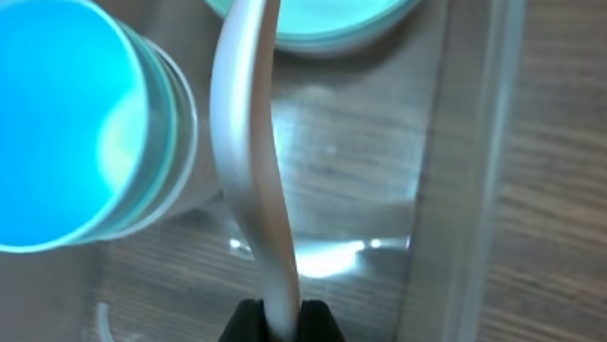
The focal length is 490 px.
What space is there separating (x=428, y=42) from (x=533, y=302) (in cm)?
13.3

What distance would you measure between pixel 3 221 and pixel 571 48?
0.252 m

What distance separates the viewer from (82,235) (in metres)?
0.137

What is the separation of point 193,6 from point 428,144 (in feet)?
0.489

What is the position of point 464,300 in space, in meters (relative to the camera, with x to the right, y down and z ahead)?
(0.075, 0.060, 0.232)

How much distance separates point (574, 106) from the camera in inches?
9.18

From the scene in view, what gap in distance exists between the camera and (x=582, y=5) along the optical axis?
0.237m

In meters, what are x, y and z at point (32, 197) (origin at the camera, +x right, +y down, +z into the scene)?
(-0.097, 0.010, 0.168)

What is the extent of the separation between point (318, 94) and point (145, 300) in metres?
0.142

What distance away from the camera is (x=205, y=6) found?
26.6cm

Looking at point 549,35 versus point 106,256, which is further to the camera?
point 106,256

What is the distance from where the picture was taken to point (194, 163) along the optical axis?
0.176 metres

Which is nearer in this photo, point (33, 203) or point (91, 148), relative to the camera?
point (33, 203)

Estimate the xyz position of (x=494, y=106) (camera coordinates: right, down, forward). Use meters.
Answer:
(0.093, -0.031, 0.239)

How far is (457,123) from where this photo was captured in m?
0.241

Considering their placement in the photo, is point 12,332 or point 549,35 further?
point 12,332

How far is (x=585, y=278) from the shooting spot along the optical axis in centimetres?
22.6

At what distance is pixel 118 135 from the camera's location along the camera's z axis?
203 mm

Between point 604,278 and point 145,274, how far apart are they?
0.222 meters

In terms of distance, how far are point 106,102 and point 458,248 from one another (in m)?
0.174

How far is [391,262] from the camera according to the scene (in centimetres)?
23.9

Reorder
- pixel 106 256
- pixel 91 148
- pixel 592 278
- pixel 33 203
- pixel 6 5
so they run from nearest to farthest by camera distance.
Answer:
pixel 6 5 < pixel 33 203 < pixel 91 148 < pixel 592 278 < pixel 106 256

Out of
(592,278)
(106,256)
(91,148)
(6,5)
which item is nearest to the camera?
(6,5)
